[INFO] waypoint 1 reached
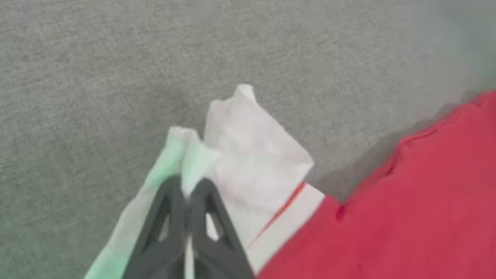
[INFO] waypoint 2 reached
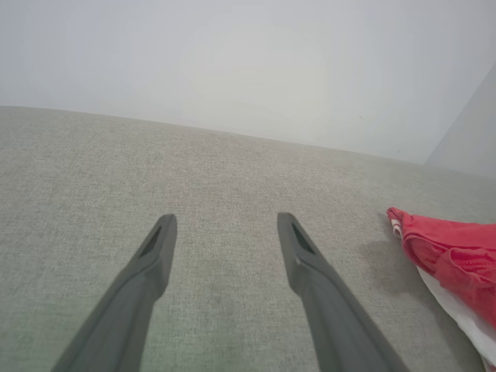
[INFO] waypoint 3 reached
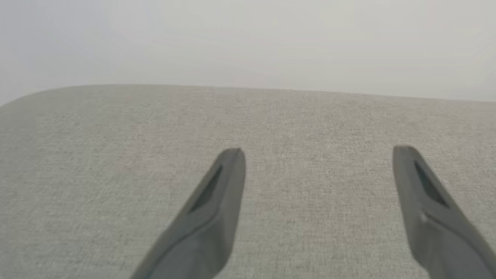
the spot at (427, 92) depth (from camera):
0.580 m
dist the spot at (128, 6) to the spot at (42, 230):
0.394 m
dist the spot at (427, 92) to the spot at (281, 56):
0.252 m
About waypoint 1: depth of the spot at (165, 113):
0.188 m
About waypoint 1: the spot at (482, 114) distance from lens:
0.296 m
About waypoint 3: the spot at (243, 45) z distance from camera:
0.583 m
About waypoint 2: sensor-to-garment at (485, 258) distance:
0.180 m
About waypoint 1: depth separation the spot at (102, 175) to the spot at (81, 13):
0.025 m
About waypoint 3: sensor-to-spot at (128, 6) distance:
0.577 m
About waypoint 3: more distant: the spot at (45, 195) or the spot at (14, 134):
The spot at (14, 134)
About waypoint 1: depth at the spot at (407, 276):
0.213 m
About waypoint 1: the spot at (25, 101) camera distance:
0.157 m
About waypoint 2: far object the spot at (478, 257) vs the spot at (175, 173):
The spot at (175, 173)
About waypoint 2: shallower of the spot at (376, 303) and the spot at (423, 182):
The spot at (376, 303)
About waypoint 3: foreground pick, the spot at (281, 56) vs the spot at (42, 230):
The spot at (42, 230)
